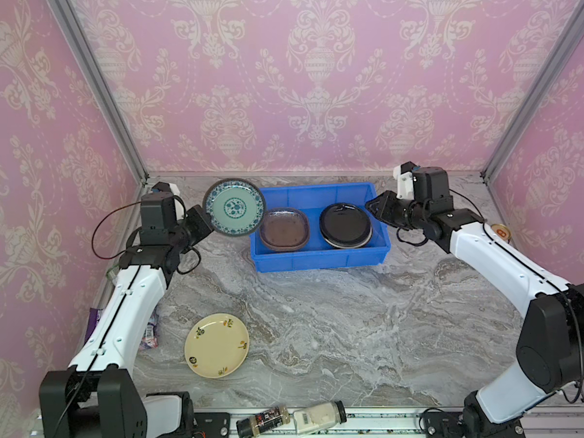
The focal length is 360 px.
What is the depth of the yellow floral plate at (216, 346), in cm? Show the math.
Edges: (216, 313), (216, 379)
Actual size: about 15.3 cm
Size in pixels = 379 - 313 = 66 px
Distance from the camera = focal length * actual size / size in pixels = 360 * 15.3 / 66 = 83.5 cm
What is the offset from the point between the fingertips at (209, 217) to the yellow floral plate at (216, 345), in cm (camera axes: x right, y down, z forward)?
1.4, 30.8, 1.7
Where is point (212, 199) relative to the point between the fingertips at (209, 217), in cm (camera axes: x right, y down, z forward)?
0.2, -4.1, 2.1
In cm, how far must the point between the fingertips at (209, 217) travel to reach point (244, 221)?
8.3
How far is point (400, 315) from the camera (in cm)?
92.1
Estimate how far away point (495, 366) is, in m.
0.839
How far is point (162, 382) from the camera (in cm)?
82.5
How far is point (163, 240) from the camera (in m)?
0.636
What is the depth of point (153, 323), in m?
0.889
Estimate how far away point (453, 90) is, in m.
1.029
